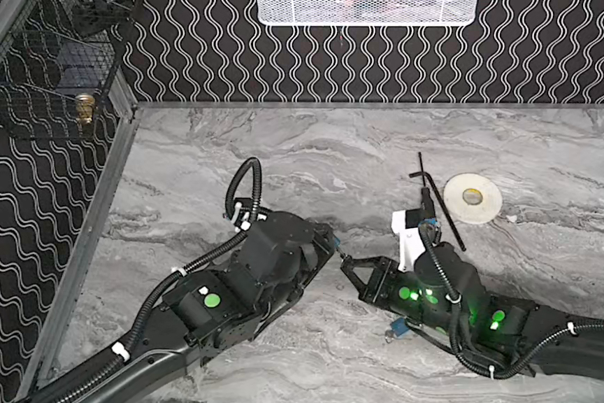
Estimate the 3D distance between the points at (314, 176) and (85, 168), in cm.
47.6
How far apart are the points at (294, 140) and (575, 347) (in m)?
0.75
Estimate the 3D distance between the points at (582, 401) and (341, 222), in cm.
50.3
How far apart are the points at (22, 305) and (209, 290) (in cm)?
53.5
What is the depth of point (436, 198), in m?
1.06
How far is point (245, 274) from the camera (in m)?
0.56
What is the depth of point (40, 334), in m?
0.93
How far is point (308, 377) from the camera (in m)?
0.84
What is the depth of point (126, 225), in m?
1.02
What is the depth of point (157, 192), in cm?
107.1
